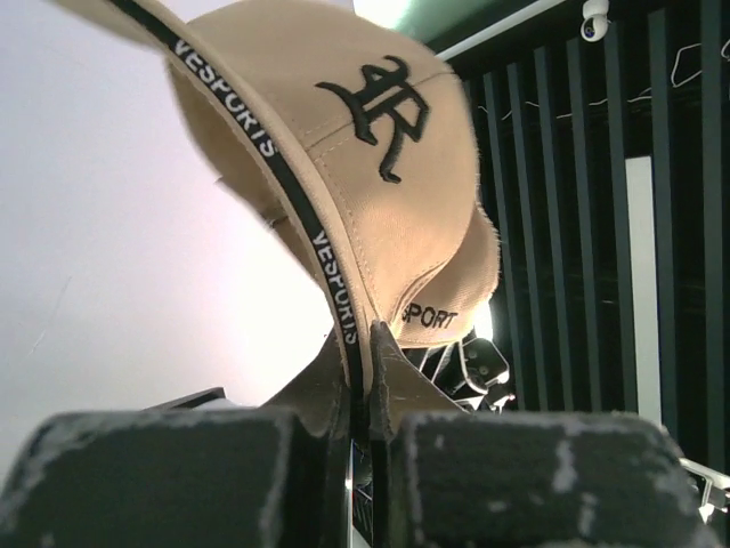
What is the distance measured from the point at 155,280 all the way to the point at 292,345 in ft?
0.970

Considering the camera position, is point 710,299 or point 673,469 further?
point 710,299

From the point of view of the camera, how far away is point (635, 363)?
169.0 centimetres

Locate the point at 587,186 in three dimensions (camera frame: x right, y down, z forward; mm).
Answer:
(832, -334, 1670)

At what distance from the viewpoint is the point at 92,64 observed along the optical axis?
704mm

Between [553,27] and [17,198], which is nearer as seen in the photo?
[17,198]

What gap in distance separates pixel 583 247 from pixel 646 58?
26.70 inches

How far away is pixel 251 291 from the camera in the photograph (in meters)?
0.870

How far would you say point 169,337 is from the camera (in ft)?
2.639

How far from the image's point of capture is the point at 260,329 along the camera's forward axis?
88.9 cm

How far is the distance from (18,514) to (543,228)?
6.820 feet

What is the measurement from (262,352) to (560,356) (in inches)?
62.62

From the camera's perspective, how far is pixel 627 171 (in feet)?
5.077

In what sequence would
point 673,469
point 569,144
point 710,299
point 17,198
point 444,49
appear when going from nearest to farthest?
1. point 673,469
2. point 17,198
3. point 710,299
4. point 569,144
5. point 444,49

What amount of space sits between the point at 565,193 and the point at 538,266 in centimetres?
33.8

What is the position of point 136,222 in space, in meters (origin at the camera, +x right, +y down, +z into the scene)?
(-0.398, -0.090, 0.757)

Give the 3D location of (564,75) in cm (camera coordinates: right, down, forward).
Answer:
(77.3, -78.5, 173.9)

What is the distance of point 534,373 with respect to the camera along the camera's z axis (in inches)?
83.36

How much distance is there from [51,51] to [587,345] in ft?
6.428

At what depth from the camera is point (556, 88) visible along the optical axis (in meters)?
1.731

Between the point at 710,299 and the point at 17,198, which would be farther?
the point at 710,299

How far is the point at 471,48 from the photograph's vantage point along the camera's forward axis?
1892 mm

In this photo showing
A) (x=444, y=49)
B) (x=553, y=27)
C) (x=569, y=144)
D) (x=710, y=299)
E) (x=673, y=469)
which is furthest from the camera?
(x=444, y=49)
